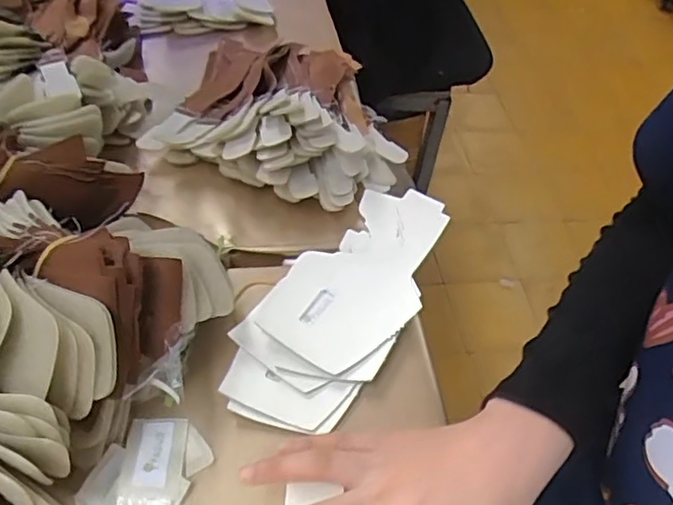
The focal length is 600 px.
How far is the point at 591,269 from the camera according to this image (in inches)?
16.31

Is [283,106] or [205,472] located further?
[283,106]

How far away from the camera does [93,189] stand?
0.429 m

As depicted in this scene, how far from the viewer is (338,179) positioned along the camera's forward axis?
0.504m

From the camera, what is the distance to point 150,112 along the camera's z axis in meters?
0.559

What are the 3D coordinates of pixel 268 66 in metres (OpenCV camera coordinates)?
(-0.062, -0.168, 0.560)

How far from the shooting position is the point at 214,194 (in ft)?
1.693

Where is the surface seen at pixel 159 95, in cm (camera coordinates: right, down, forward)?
(-16.1, -14.1, 55.6)

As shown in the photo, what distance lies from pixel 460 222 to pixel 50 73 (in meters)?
1.247

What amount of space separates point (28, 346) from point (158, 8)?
0.494 metres

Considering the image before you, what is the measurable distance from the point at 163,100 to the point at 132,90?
3.0cm

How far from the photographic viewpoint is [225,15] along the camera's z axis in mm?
690

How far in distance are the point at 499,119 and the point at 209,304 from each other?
65.56 inches

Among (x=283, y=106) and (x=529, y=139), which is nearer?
(x=283, y=106)

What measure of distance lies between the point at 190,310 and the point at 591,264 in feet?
0.909

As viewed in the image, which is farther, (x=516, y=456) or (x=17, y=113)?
(x=17, y=113)

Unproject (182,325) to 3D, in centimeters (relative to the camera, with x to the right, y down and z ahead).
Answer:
(-9.5, 4.5, 36.4)

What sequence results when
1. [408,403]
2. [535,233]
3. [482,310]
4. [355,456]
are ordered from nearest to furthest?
[355,456]
[408,403]
[482,310]
[535,233]

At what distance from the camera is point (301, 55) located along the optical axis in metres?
0.612

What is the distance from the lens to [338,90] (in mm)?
576

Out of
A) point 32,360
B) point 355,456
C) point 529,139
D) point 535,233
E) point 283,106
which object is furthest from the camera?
point 529,139

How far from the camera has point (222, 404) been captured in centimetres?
38.3

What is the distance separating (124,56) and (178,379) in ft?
1.237
